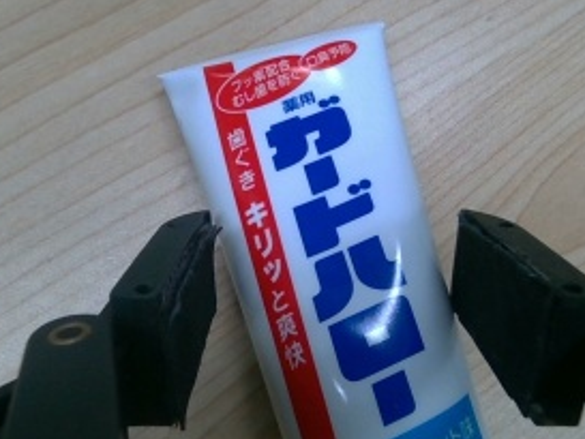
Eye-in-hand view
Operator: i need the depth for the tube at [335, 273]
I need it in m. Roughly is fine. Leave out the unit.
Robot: 0.10
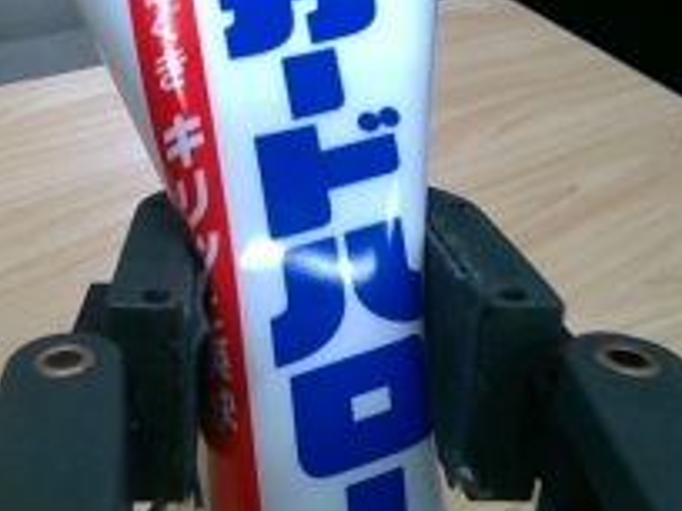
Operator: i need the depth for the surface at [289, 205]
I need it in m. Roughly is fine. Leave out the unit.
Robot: 0.08
